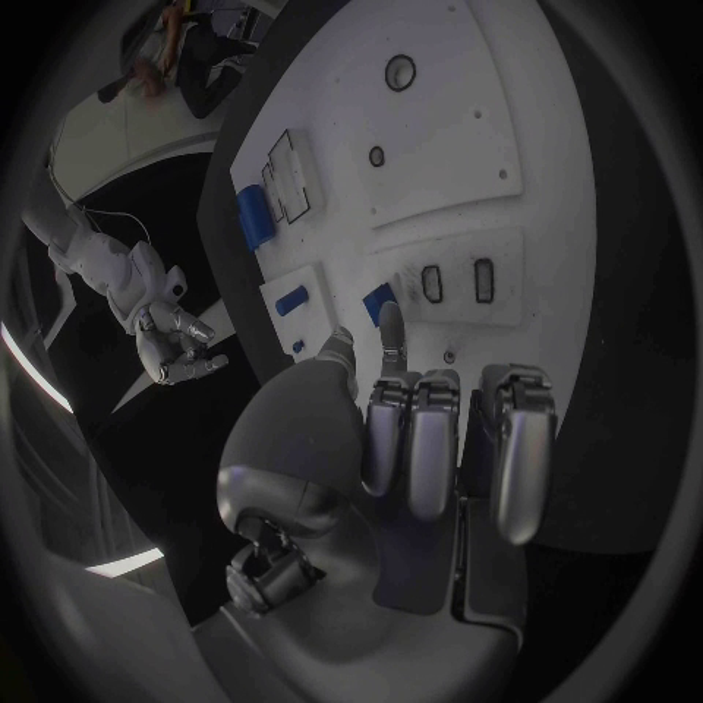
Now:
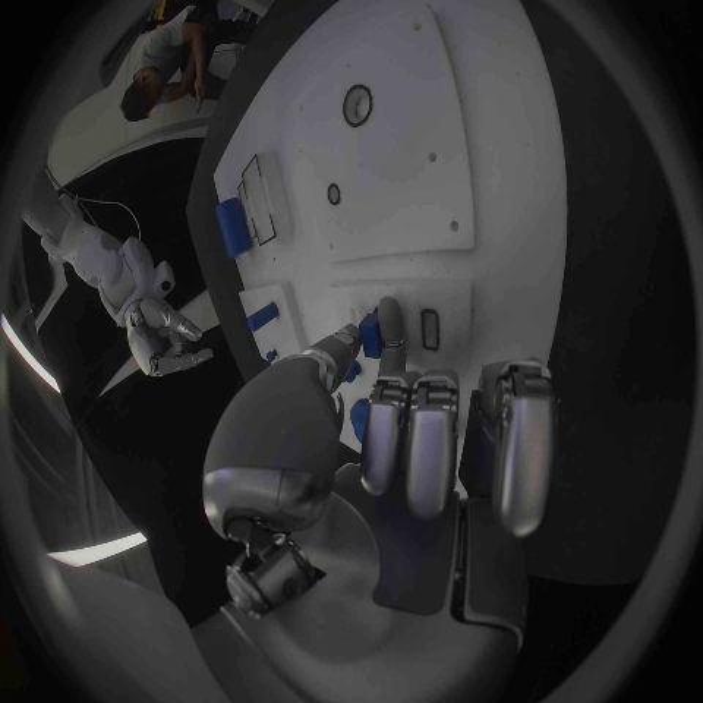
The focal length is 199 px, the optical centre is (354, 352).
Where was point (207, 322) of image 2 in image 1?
[221, 331]
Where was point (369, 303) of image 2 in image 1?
[417, 263]
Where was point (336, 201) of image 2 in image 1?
[379, 163]
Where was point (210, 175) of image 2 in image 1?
[226, 170]
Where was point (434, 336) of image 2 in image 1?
[488, 287]
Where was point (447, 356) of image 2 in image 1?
[502, 307]
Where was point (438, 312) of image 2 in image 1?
[492, 260]
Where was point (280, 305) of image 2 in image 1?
[310, 287]
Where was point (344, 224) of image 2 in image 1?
[389, 185]
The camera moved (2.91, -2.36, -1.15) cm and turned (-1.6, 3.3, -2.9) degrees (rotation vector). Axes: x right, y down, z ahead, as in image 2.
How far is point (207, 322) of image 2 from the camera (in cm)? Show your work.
In image 1: (221, 331)
Lens distortion: too large to triangulate
Depth ≈ 125.3 cm
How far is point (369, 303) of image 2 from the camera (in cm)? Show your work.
In image 1: (417, 263)
Lens distortion: too large to triangulate
Depth ≈ 14.7 cm
